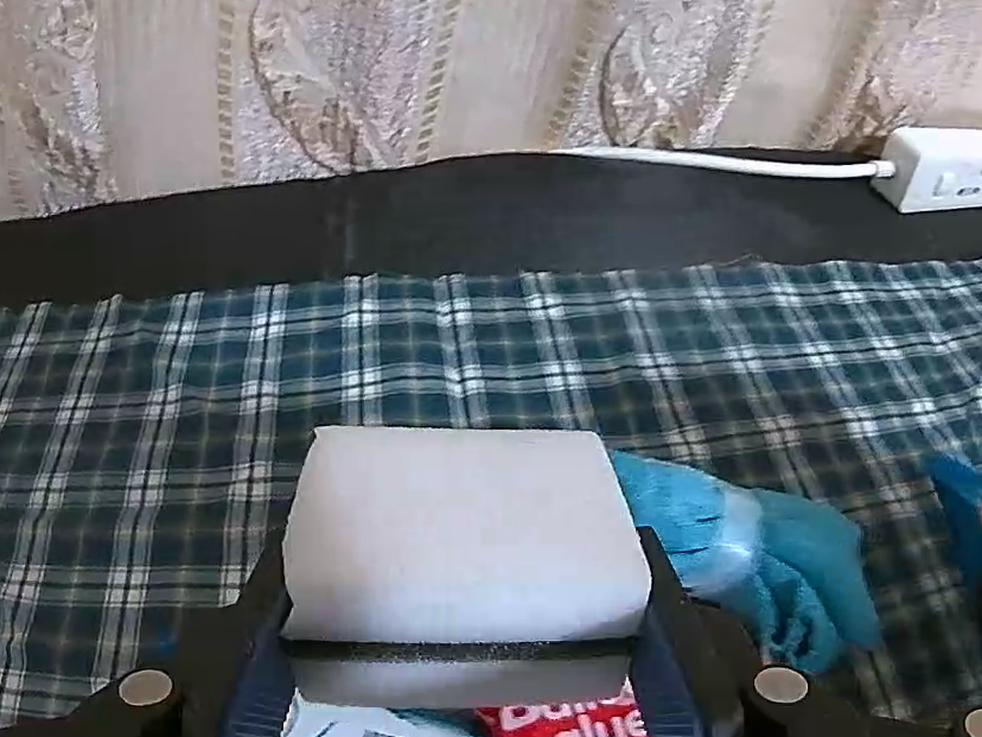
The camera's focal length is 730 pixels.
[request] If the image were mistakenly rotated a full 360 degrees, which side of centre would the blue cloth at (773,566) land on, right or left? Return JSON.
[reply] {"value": "right"}
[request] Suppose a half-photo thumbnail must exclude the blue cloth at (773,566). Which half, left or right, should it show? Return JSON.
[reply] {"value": "left"}
